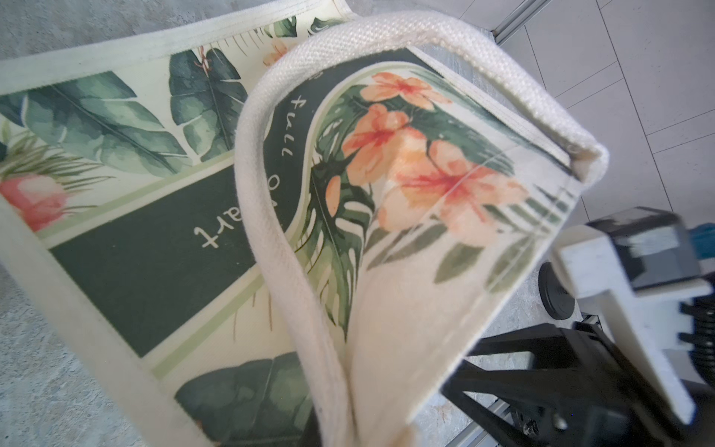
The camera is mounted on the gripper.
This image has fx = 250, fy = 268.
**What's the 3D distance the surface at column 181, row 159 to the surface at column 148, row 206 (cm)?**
4.4 centimetres

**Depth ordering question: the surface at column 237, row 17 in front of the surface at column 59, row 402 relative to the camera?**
no

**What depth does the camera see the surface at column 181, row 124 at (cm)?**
21.3 centimetres

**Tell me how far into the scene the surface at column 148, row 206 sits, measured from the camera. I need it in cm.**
18.4 centimetres

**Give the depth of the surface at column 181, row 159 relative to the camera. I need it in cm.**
20.5 centimetres

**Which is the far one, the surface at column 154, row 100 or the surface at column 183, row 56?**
the surface at column 183, row 56

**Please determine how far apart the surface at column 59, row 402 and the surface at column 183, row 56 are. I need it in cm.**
28.9 centimetres

